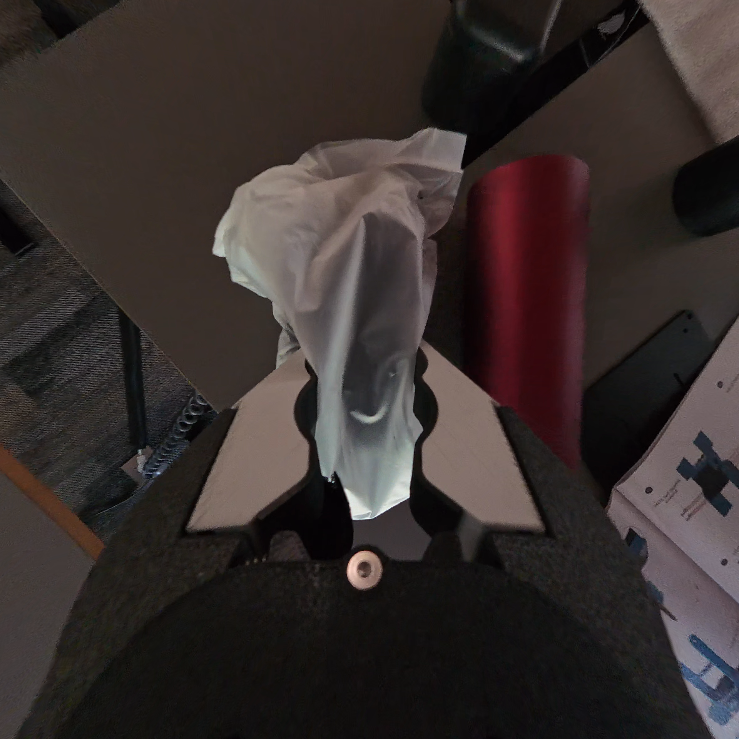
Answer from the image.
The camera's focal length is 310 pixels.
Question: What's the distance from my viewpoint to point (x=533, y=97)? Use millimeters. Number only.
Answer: 205

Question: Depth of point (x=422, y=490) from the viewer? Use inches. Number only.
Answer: 2.9

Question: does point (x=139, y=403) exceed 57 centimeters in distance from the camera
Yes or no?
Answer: Yes

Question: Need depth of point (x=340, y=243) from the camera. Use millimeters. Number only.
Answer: 112

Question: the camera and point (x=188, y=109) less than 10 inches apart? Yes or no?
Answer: Yes

